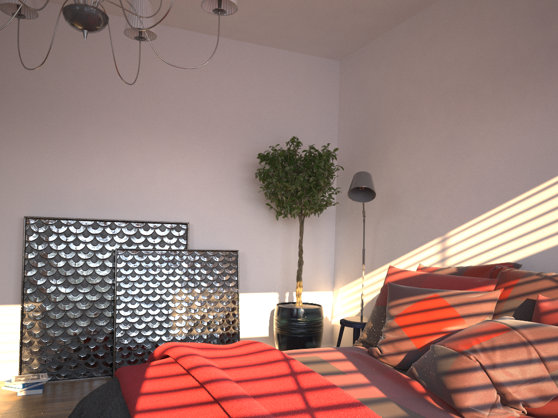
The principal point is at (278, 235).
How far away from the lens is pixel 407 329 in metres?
2.45

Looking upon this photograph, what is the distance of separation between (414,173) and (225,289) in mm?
1817

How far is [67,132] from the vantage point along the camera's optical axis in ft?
12.5

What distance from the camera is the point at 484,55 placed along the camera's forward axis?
314 centimetres

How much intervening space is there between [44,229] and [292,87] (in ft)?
8.30

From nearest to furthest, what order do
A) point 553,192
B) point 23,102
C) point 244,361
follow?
1. point 244,361
2. point 553,192
3. point 23,102

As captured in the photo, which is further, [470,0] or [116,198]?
[116,198]

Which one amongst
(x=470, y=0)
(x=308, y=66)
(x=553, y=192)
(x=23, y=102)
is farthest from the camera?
(x=308, y=66)

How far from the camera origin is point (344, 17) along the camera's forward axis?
3865 millimetres

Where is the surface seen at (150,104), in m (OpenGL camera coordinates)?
(-1.08, 1.10, -4.06)

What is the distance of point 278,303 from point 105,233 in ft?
5.21

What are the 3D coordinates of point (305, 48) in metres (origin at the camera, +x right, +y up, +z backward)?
(0.25, 1.75, -4.52)

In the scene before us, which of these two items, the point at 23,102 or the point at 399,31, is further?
the point at 399,31

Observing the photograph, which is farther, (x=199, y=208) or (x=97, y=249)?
(x=199, y=208)

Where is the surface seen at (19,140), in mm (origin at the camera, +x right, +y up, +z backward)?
(-1973, 726, -3667)

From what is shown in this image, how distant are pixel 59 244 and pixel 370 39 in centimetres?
313

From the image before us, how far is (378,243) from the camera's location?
4.13 meters

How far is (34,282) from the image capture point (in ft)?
11.9

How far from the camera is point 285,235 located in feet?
15.0

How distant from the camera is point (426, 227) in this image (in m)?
3.60

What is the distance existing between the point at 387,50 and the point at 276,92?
1068mm

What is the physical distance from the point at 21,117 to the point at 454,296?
333cm

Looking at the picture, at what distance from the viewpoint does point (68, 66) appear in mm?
3804
